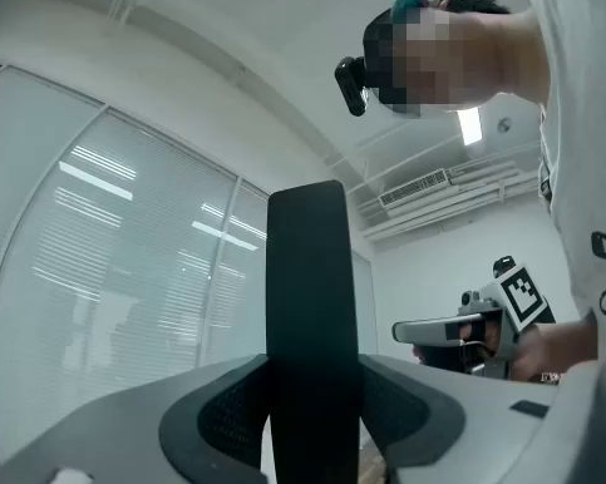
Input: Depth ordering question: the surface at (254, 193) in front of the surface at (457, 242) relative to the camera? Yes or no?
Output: yes
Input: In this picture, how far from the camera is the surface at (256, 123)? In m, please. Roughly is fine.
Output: 1.8
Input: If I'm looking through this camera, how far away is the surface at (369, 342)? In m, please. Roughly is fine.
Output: 2.1
